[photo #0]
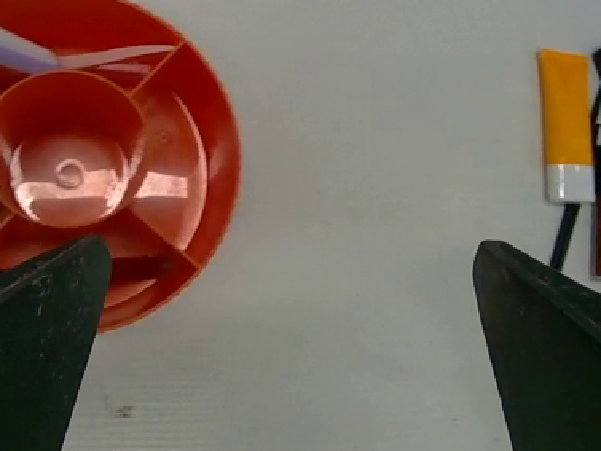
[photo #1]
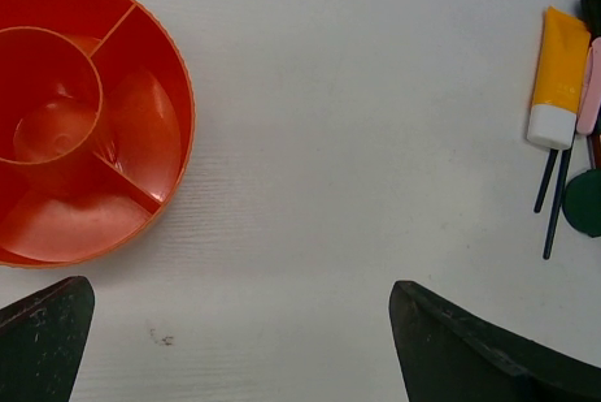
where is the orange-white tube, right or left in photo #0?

right

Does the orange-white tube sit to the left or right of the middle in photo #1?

right

